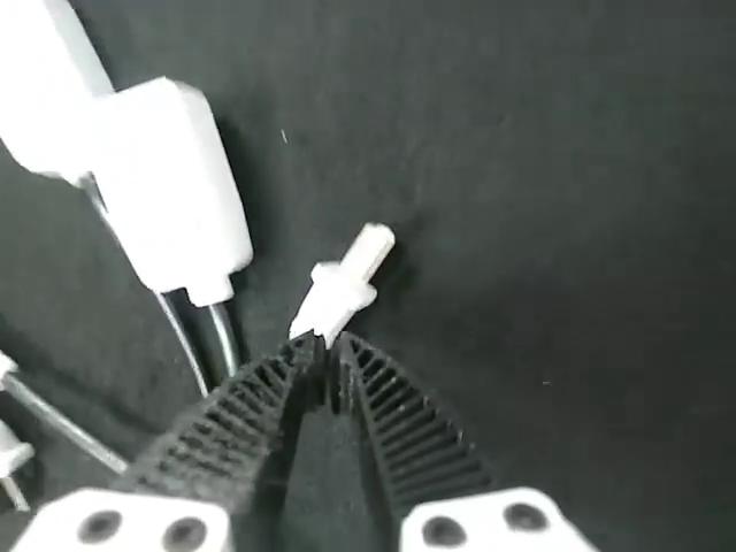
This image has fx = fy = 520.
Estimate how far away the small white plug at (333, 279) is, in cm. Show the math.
Physical size ~ 1.9 cm
Edges: (311, 271), (375, 296)
Apparent size = sqrt((375 - 311)**2 + (296 - 271)**2) = 69 px
Distance from the camera = focal length * physical size / apparent size = 520 * 1.9 / 69 = 14.3 cm
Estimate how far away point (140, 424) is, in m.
0.165
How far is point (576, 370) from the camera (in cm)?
13.8
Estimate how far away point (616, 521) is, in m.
0.139
